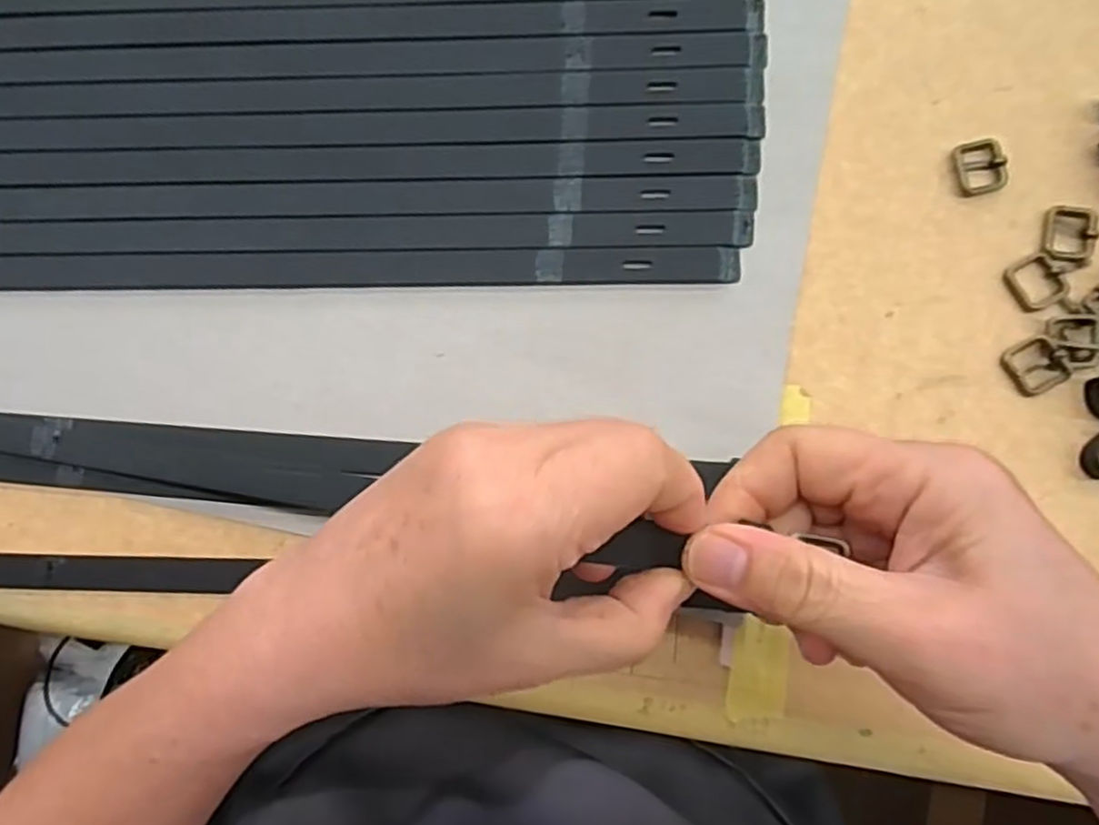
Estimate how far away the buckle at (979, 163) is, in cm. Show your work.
Opposite edges: (952, 174), (1008, 161)
Physical span ≈ 2.5 cm
Span in pixels = √((1008 − 952)² + (174 − 161)²) = 57 px
Focal length ≈ 720 px
Distance = focal length × physical span ÷ span in pixels = 720 × 2.5 ÷ 57 = 31.6 cm
